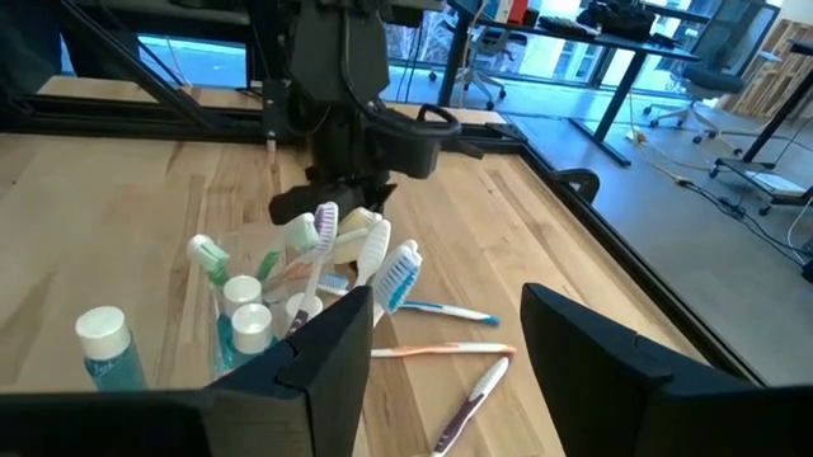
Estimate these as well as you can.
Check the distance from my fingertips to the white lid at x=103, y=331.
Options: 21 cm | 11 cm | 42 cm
21 cm
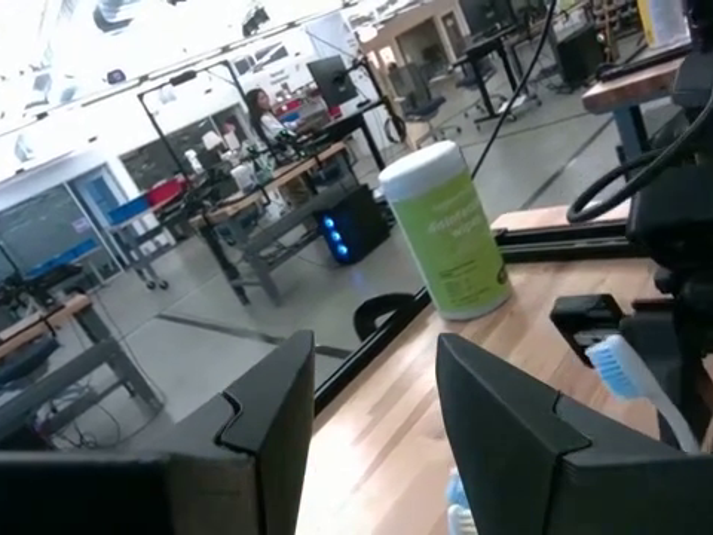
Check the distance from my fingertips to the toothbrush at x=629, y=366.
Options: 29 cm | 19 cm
19 cm
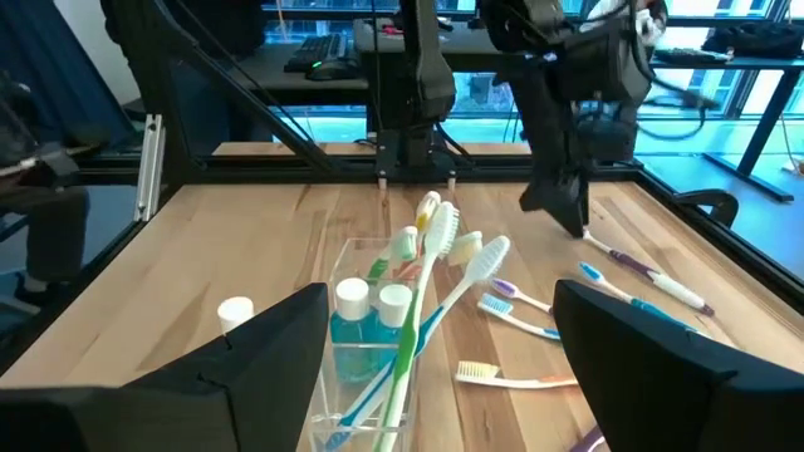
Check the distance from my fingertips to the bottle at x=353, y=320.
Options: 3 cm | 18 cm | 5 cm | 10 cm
18 cm
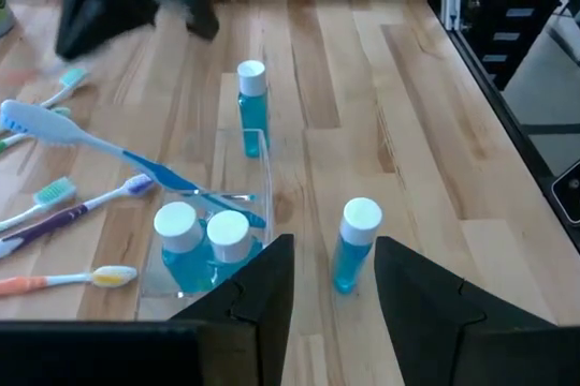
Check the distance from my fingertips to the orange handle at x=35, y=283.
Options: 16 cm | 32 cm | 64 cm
32 cm
